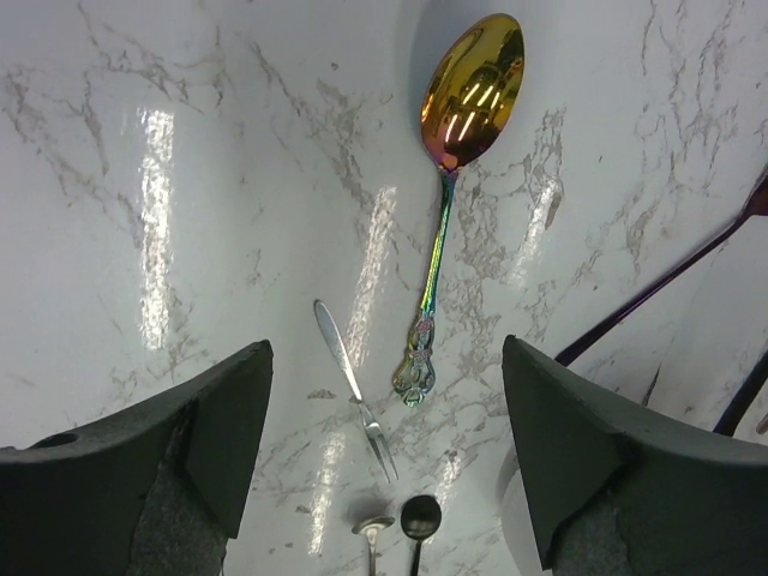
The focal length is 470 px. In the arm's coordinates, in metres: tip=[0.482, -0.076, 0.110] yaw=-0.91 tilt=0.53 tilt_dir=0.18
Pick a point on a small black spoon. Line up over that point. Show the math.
Small black spoon: at (420, 519)
Where the gripper would land: (337, 254)
Offset right in the picture ≈ 0.049 m
Offset up in the picture ≈ -0.200 m
Picture right, in the arm's axes = (cos(yaw), sin(yaw)) = (cos(-0.91), sin(-0.91)) = (0.614, -0.790)
Picture up, in the arm's axes = (-sin(yaw), cos(yaw)) = (0.790, 0.614)
Move = offset right × picture right + offset up × picture up = 0.049 × (0.614, -0.790) + (-0.200) × (0.790, 0.614) = (-0.128, -0.162) m
New position = tip + move = (0.482, -0.076) + (-0.128, -0.162) = (0.354, -0.238) m
Distance to move = √((-0.128)² + (-0.162)²) = 0.206 m
Lined up already (within 0.02 m)? 0.206 ≥ 0.02, so no
